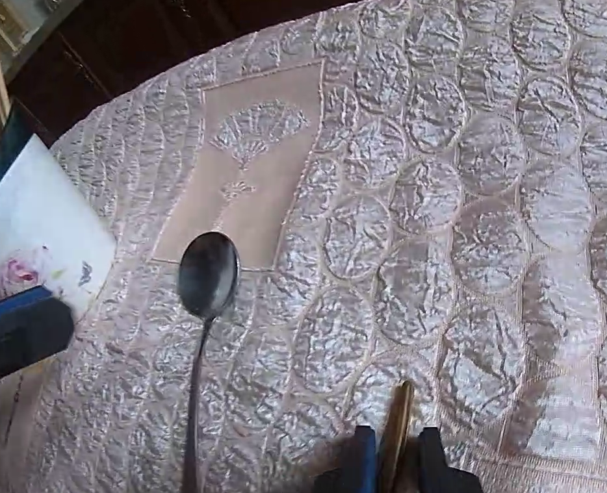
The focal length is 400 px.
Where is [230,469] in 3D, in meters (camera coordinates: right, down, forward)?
(-0.031, 0.082, 0.133)

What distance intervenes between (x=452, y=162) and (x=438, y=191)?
1.7 centimetres

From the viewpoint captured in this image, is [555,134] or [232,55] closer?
[555,134]

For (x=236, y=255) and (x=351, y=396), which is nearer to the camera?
(x=351, y=396)

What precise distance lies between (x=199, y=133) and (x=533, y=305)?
0.239 metres

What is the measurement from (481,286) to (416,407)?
1.94 inches

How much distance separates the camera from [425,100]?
7.23 inches

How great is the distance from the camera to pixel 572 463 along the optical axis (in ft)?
0.266

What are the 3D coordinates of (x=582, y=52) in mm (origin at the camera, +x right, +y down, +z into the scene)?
(122, -103, 142)

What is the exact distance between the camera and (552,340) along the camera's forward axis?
10.7cm

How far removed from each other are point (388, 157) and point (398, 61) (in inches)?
2.28

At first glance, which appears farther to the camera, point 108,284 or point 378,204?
point 108,284

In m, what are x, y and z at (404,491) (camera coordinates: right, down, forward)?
(0.028, 0.073, 0.100)

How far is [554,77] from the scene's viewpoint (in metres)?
0.150

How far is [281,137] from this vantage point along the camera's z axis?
228mm

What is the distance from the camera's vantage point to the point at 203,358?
0.564ft

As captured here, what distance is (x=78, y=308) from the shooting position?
0.250 meters

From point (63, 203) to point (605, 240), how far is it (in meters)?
0.297

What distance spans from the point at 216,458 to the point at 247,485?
20 millimetres

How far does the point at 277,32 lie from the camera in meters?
0.243

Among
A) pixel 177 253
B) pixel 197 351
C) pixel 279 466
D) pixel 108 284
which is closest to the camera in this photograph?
pixel 279 466

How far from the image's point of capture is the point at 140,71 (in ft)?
3.106

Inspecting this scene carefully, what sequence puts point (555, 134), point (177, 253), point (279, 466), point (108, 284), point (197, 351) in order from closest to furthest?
point (279, 466) → point (555, 134) → point (197, 351) → point (177, 253) → point (108, 284)
